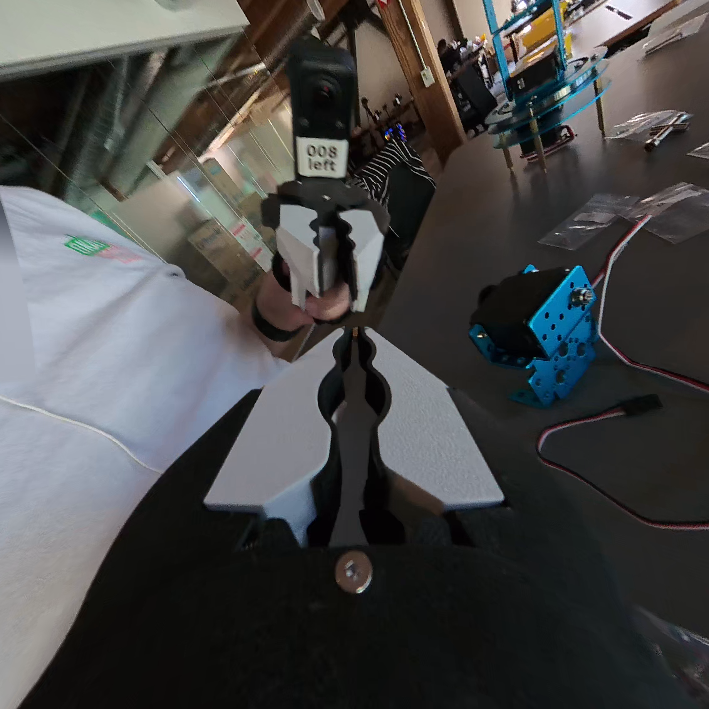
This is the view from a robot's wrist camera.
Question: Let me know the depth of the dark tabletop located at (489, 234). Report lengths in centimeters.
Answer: 34.0 centimeters

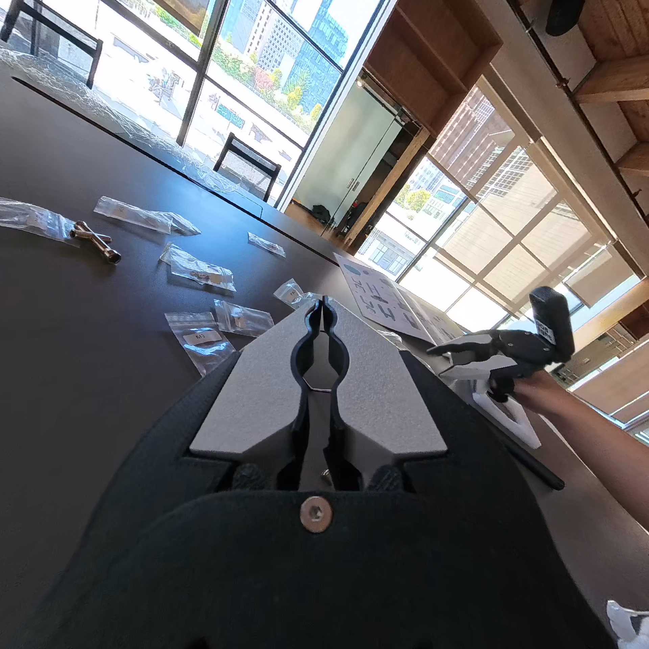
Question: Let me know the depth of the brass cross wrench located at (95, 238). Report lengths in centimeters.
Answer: 21.5 centimeters

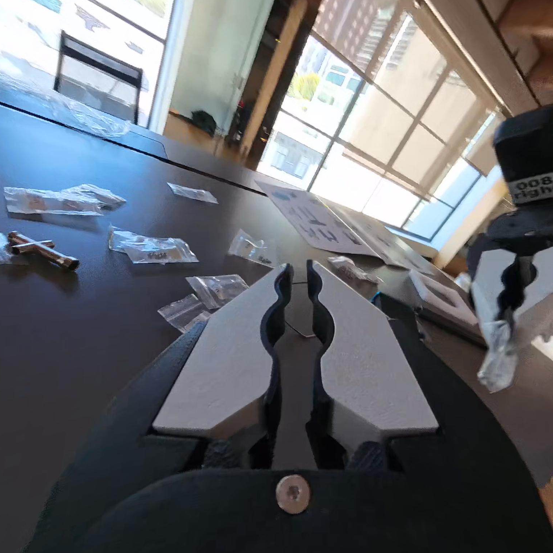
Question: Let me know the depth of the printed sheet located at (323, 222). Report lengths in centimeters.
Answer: 62.0 centimeters

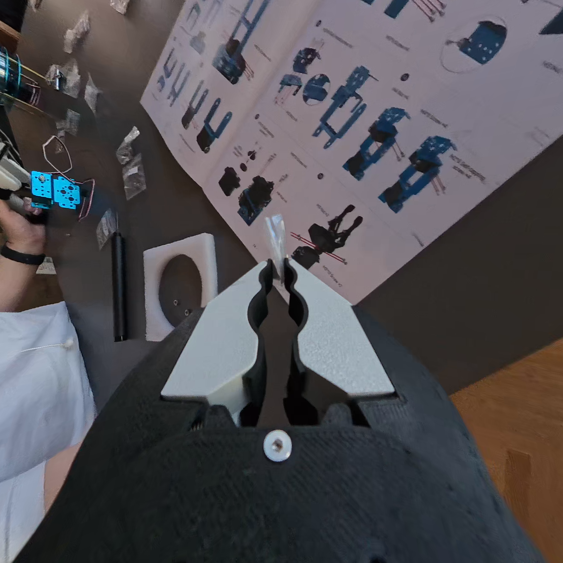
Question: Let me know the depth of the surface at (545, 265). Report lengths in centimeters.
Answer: 13.1 centimeters

